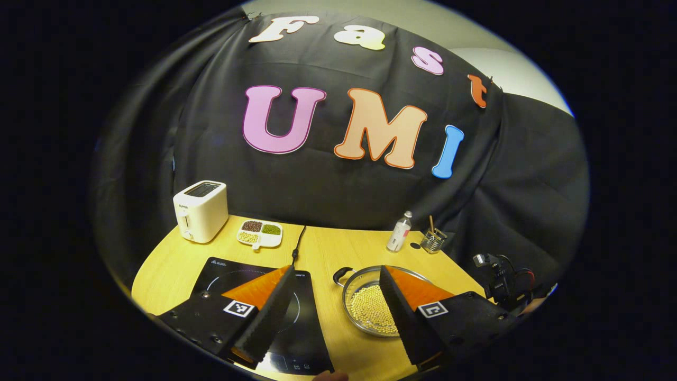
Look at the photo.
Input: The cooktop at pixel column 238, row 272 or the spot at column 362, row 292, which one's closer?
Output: The cooktop at pixel column 238, row 272.
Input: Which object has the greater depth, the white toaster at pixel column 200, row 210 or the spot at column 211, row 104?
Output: That would be the spot at column 211, row 104.
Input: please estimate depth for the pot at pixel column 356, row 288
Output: The depth is 35.3 cm.
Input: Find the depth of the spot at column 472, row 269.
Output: I'd estimate 66.7 cm.
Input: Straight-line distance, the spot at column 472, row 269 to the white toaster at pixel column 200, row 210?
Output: 129.8 cm or so.
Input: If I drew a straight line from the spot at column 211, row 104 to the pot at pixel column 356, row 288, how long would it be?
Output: The distance is about 89.1 cm.
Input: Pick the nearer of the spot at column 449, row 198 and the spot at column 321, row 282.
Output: I'd say the spot at column 321, row 282.
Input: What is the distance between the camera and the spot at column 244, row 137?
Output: Maybe 54.4 cm.
